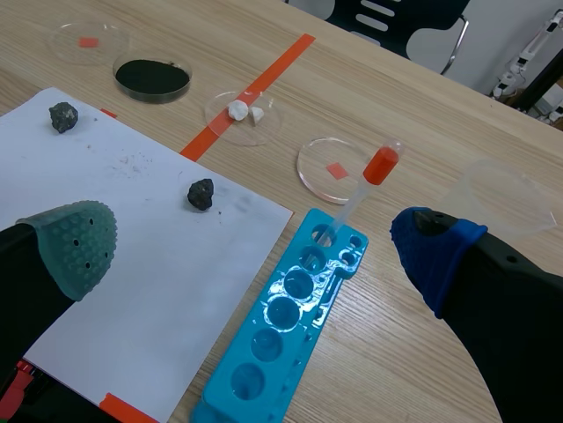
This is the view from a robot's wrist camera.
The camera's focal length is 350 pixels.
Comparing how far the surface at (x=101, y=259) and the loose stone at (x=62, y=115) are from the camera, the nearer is the surface at (x=101, y=259).
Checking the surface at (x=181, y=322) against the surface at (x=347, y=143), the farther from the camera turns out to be the surface at (x=347, y=143).
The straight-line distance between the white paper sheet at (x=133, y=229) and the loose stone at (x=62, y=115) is fourteen centimetres.
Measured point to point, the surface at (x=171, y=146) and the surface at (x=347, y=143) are twenty centimetres apart.
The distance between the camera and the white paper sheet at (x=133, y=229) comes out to thirty centimetres.
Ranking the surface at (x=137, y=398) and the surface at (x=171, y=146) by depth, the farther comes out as the surface at (x=171, y=146).
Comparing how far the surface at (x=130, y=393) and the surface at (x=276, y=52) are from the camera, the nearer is the surface at (x=130, y=393).
